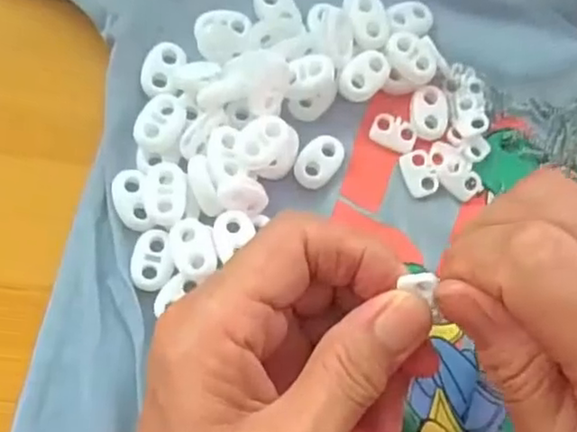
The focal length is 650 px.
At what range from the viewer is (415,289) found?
0.189 meters

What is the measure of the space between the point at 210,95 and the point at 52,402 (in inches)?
4.84

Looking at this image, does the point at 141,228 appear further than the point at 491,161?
No

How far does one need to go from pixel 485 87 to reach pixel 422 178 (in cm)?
5.0

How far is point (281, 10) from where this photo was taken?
26.9 cm

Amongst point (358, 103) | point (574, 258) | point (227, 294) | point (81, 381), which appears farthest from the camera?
point (358, 103)

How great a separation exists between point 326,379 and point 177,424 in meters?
0.042

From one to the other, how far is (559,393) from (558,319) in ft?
0.101

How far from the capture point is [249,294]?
17.8 cm

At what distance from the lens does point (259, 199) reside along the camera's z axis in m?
0.246

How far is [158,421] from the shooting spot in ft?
0.575

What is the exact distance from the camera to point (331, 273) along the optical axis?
0.190m

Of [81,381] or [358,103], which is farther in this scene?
[358,103]

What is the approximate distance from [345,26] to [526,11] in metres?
0.078

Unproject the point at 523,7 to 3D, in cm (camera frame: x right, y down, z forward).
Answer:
(9.7, -8.5, 27.8)

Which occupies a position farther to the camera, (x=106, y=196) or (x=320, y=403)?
(x=106, y=196)

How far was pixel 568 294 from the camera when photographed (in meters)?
0.154

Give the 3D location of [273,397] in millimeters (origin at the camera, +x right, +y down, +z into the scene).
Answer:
(-4, 52, 183)

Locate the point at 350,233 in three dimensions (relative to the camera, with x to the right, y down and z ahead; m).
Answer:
(0.018, 0.005, 0.189)

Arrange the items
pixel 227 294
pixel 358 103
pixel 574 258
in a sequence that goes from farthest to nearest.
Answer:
pixel 358 103, pixel 227 294, pixel 574 258

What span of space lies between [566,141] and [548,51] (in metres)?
0.039

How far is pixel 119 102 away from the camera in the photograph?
25.1 cm

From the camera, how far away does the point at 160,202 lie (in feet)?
0.779
